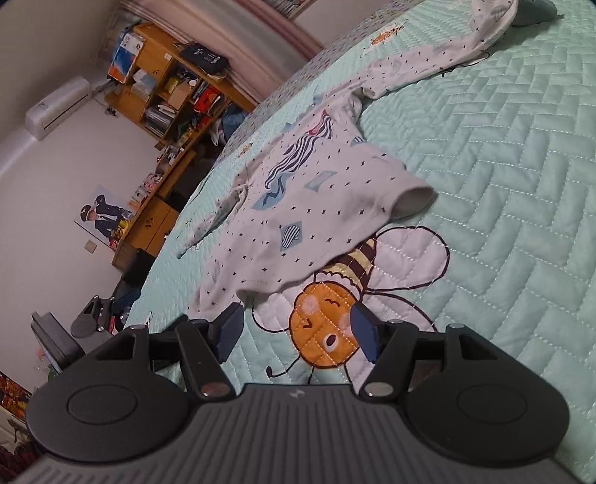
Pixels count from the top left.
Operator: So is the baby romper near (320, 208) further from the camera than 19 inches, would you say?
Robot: nope
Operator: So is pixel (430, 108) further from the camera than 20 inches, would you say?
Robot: nope
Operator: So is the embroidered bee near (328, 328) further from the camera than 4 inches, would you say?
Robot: yep
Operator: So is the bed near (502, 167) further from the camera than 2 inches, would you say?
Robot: yep
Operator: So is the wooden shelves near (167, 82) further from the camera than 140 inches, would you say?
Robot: nope
